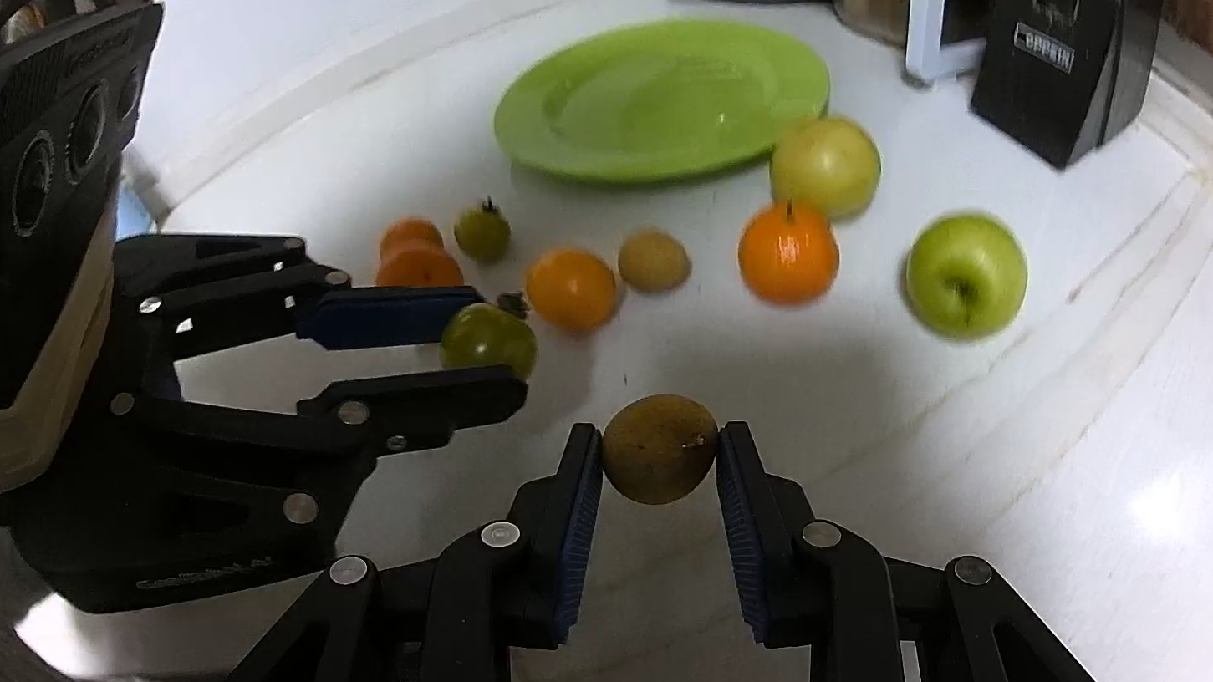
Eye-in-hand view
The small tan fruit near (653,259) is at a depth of 21 cm.
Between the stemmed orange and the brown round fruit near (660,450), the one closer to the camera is the brown round fruit.
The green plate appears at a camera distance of 32 cm.
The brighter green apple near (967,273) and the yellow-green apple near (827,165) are 8 cm apart.
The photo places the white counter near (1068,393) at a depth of 16 cm.
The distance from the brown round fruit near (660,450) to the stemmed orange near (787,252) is 11 cm.
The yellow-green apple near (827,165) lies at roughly 21 cm from the camera.
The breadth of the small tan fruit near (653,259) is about 3 cm.
